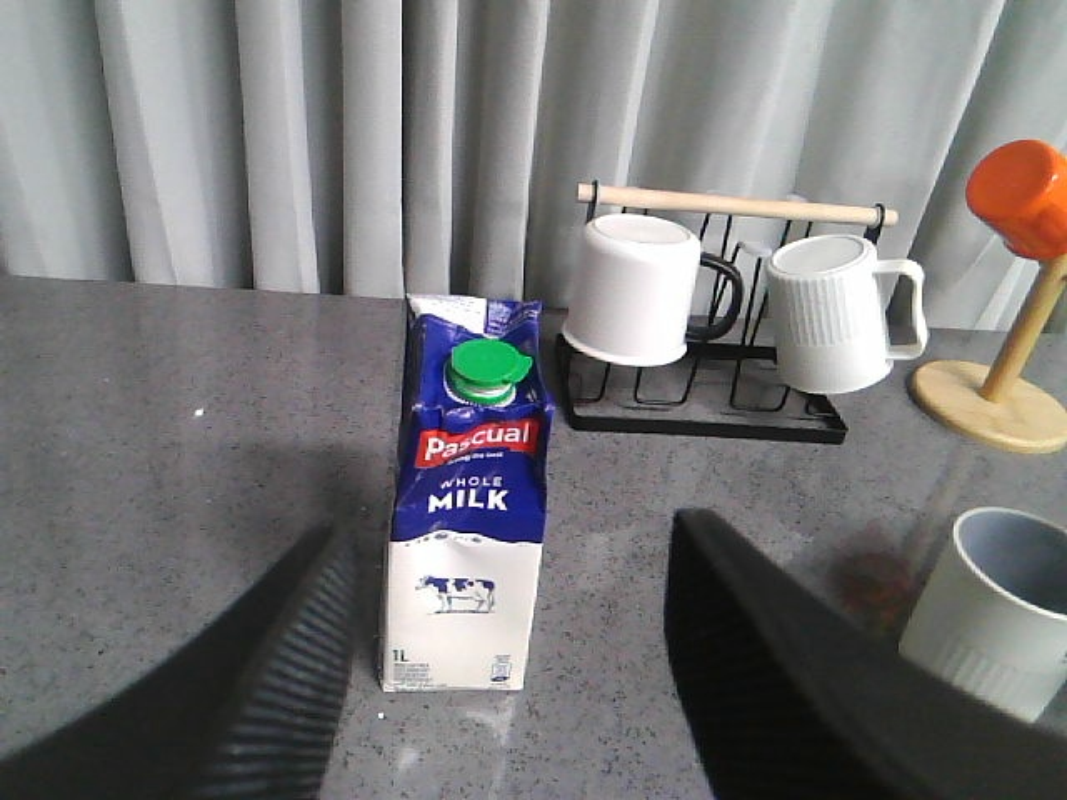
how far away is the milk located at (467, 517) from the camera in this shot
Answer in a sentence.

Looking through the camera, the milk located at (467, 517) is about 37.5 centimeters away.

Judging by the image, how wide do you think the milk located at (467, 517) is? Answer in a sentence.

The milk located at (467, 517) measures 6.8 centimeters across.

